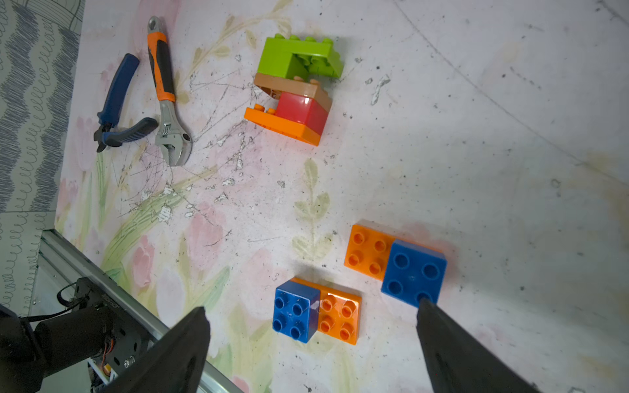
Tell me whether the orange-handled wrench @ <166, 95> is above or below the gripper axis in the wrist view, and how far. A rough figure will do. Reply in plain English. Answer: Looks like 66mm up.
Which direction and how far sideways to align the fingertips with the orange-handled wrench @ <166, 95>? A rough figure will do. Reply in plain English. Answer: My estimate is 187mm to the left.
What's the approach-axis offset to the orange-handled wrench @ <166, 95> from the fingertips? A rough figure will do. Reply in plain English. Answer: 237mm.
